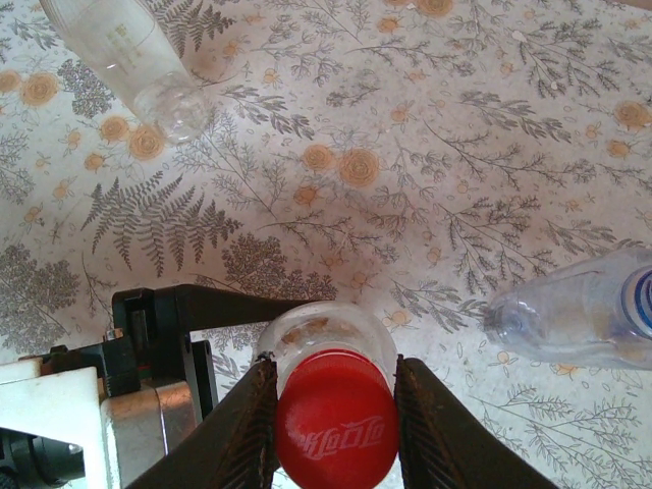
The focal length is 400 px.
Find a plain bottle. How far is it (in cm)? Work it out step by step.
Pixel: (133, 52)
Endpoints: (104, 82), (160, 27)
Size in pixels = sqrt((160 - 104)^2 + (82 - 27)^2) = 78 px
Physical size ≈ 5.9 cm
Distance from the camera = focal length * physical size / size in pixels = 400 * 5.9 / 78 = 30.3 cm
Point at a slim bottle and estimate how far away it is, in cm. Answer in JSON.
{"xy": [581, 317], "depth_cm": 18.1}
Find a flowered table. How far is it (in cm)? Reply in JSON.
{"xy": [458, 153], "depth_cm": 36.8}
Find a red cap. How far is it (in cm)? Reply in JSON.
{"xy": [336, 429], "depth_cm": 8.4}
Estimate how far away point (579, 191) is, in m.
0.350
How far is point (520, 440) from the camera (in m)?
0.305
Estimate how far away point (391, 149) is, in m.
0.374
